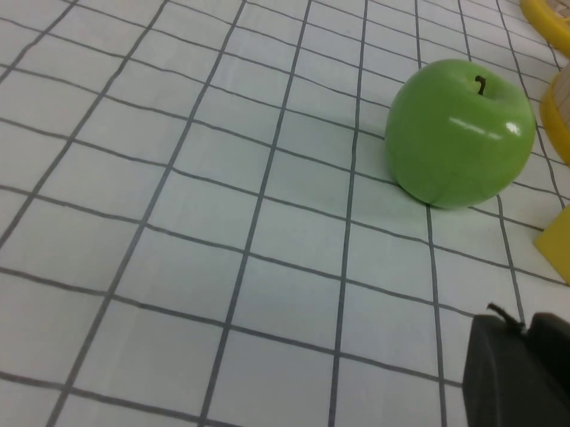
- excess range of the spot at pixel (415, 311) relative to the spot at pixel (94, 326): 4 cm
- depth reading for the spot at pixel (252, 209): 27 cm
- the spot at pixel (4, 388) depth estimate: 18 cm
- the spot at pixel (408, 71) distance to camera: 41 cm
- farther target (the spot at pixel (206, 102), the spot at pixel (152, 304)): the spot at pixel (206, 102)
